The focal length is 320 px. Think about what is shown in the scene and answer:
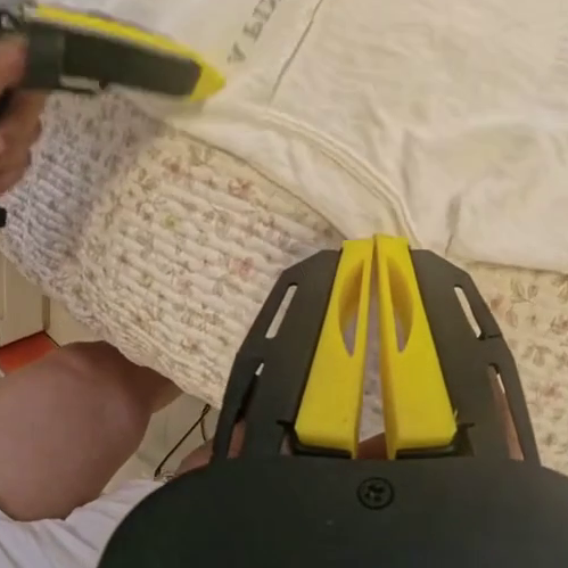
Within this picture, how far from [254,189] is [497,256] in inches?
6.21

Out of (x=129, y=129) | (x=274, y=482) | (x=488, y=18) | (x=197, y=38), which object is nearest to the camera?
(x=274, y=482)

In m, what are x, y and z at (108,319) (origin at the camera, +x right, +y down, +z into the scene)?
(-0.156, 0.033, 0.269)

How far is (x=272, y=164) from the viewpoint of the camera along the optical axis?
19.3cm

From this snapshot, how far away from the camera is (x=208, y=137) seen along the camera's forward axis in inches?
7.94

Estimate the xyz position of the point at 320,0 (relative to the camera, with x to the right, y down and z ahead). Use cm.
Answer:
(1.1, -18.8, 16.0)

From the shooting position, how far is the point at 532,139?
0.136 m

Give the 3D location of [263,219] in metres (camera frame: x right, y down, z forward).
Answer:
(-0.014, -0.041, 0.202)

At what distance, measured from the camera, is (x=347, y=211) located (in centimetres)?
18.4

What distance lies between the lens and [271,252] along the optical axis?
0.672ft

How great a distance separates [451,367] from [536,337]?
0.155 metres

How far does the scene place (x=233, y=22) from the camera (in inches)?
7.14

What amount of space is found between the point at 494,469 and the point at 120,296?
0.884 feet

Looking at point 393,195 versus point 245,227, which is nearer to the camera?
point 393,195

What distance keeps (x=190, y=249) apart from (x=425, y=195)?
0.520ft

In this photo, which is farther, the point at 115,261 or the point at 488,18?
the point at 115,261

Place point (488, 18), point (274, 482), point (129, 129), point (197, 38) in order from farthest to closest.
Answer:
point (129, 129) > point (197, 38) > point (488, 18) > point (274, 482)

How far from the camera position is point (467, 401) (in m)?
0.060

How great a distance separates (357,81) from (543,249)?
0.514 feet

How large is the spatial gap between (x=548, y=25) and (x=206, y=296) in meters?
0.303

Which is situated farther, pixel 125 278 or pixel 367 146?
pixel 125 278

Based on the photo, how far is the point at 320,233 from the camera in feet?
0.634

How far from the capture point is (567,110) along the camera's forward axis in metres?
0.122
